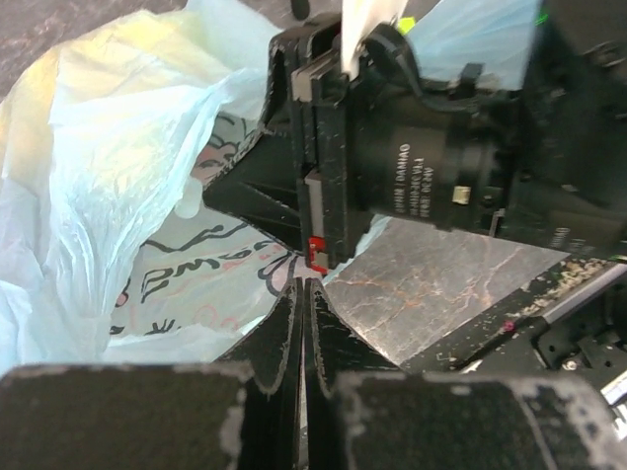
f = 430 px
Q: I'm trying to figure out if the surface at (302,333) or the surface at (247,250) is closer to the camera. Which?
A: The surface at (302,333).
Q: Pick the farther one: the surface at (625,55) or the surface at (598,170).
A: The surface at (598,170).
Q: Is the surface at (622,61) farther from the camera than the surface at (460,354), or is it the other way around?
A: The surface at (460,354).
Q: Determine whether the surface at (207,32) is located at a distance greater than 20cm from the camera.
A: Yes.
